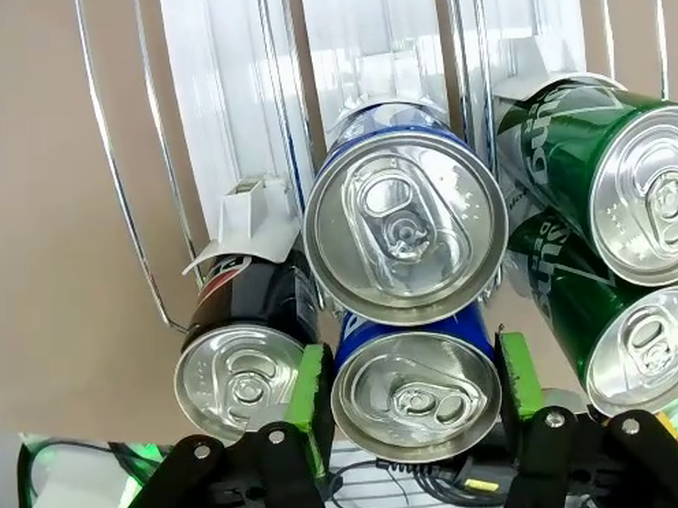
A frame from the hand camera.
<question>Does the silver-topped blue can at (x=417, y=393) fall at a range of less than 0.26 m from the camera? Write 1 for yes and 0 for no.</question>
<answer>1</answer>
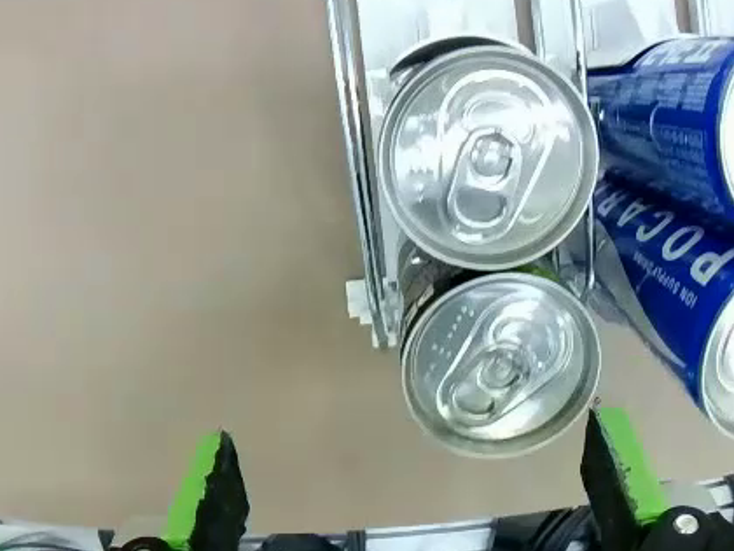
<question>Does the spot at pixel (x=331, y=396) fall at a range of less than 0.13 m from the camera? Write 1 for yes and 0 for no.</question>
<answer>0</answer>
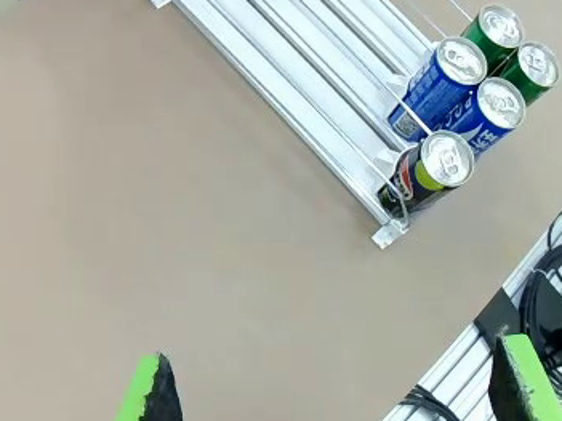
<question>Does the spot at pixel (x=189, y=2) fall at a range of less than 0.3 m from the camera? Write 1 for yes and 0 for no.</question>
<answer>0</answer>
